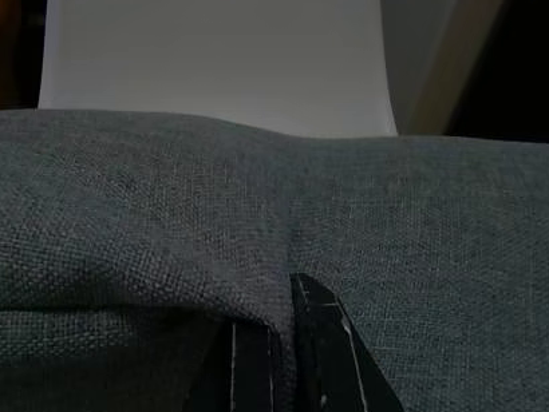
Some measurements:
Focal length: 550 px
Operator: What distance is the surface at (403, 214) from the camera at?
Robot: 13.5 cm
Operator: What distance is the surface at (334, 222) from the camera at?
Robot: 13.4 cm
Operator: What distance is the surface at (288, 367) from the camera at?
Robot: 8.4 cm
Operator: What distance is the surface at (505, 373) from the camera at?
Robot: 10.1 cm
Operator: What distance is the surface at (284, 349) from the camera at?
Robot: 8.5 cm
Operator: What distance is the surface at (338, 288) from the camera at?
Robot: 11.9 cm
